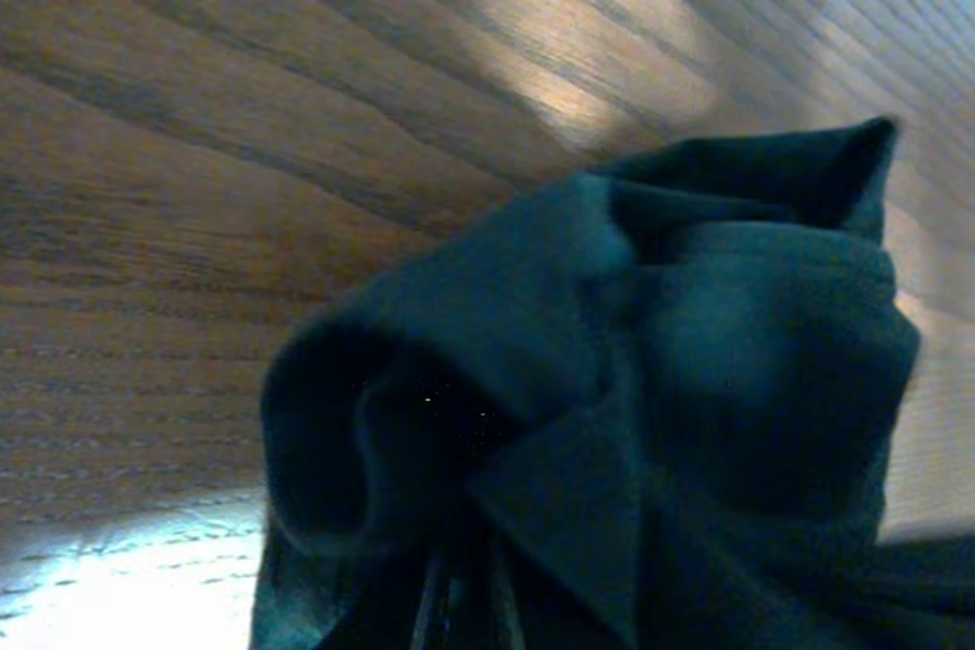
**Question:** Please give the three-axis offset from the jaws to the black fabric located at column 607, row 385.
(A) left by 1.2 inches, up by 0.3 inches, forward by 1.3 inches (B) right by 1.2 inches, up by 0.3 inches, forward by 1.3 inches
**Answer:** (B)

